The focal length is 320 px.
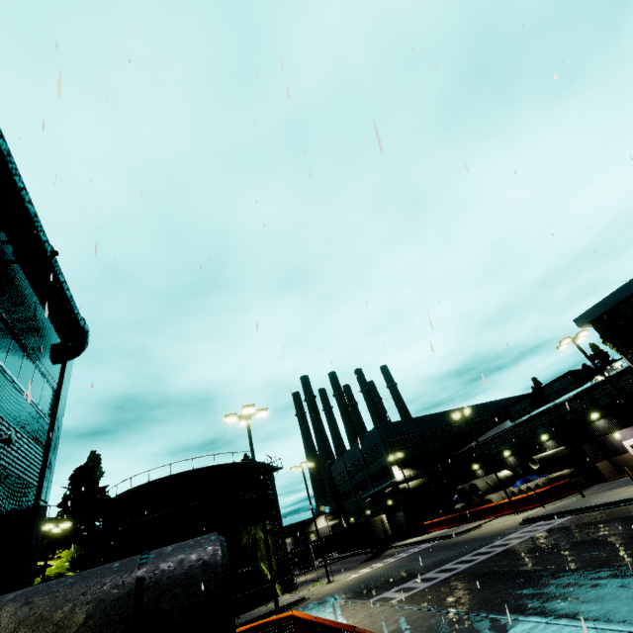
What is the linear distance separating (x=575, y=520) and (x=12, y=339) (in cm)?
2999

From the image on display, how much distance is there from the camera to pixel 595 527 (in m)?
15.5

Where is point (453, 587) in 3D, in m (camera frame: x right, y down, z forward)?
(6.00, 11.88, 13.85)

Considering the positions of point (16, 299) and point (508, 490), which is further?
point (508, 490)

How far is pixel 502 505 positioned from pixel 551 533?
52.3ft

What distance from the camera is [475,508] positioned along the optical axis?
3416 cm

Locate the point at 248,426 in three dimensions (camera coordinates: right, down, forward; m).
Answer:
(-3.80, 6.19, 17.77)

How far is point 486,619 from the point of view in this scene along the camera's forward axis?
865 cm

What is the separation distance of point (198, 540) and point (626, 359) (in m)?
27.9

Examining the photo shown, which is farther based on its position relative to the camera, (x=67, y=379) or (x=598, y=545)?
(x=67, y=379)

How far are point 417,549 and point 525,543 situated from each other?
56.1 feet

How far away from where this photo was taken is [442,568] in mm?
18594

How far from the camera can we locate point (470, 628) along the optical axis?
8.45 m

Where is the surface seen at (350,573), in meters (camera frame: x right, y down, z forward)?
(3.23, 24.28, 29.94)

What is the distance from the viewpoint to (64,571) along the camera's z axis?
25.0 m

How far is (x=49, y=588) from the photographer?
468 centimetres

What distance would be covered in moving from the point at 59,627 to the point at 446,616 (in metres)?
10.8

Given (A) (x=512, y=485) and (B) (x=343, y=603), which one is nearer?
(B) (x=343, y=603)

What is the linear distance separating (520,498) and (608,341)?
17.2 metres

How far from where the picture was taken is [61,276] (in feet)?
40.1

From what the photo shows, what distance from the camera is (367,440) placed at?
53156 mm

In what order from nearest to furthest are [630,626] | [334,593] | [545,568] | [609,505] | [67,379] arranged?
[630,626] < [545,568] < [67,379] < [609,505] < [334,593]

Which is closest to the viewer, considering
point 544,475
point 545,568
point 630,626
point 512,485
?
point 630,626
